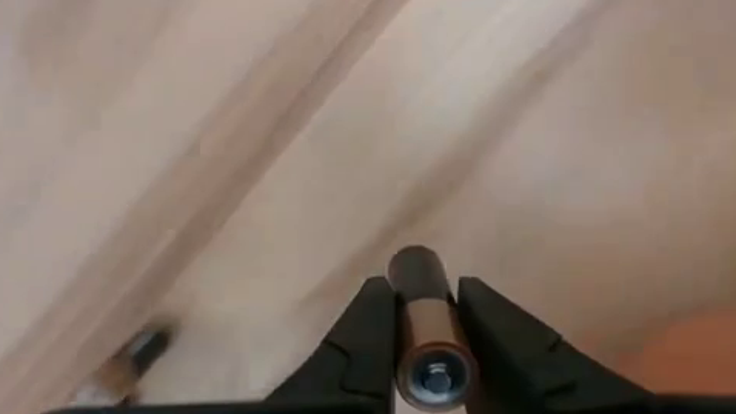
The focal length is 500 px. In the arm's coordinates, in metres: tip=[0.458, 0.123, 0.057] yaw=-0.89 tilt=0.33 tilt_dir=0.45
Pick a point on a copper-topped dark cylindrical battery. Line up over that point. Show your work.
Copper-topped dark cylindrical battery: pixel (436, 362)
Spot straight below the gripper: (423, 299)
Error right in the picture ≈ -0.004 m
Error up in the picture ≈ -0.003 m
Picture right, in the arm's axes = (cos(yaw), sin(yaw)) = (cos(-0.89), sin(-0.89)) = (0.629, -0.777)
Picture up, in the arm's axes = (-sin(yaw), cos(yaw)) = (0.777, 0.629)
Move = error right · picture right + error up · picture up = -0.004 · (0.629, -0.777) + (-0.003) · (0.777, 0.629) = (-0.005, 0.001) m
Target = tip + move = (0.458, 0.123) + (-0.005, 0.001) = (0.453, 0.124) m
Length of the move = √((-0.005)² + 0.001²) = 0.005 m
Lined up to begin with (within 0.02 m)? 0.005 < 0.02, so yes
